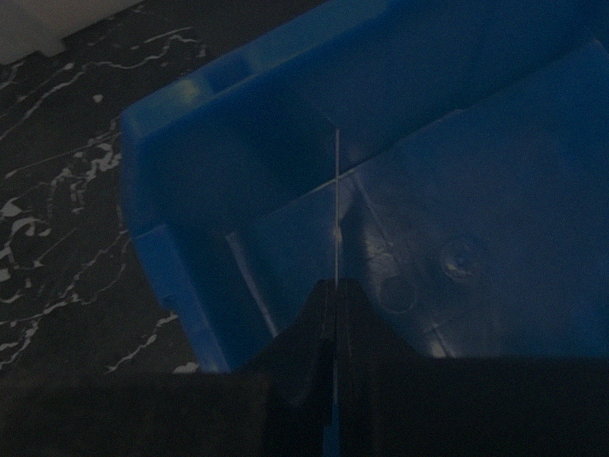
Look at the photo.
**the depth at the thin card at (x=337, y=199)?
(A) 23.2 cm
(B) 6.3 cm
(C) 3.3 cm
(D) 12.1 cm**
A

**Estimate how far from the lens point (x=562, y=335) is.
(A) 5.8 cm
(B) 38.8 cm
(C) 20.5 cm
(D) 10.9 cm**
C

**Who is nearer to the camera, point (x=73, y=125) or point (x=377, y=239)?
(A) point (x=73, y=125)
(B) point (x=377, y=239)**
B

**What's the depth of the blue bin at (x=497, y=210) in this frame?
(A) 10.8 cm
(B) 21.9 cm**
B

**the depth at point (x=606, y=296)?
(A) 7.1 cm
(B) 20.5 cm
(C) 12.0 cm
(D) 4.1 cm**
B

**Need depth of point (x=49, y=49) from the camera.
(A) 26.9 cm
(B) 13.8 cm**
A

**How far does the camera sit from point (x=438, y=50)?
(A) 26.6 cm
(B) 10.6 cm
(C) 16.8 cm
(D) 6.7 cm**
C

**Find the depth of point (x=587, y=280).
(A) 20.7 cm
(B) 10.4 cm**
A

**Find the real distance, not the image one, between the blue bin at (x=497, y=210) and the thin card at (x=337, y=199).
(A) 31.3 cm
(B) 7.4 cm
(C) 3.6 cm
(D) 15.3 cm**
B

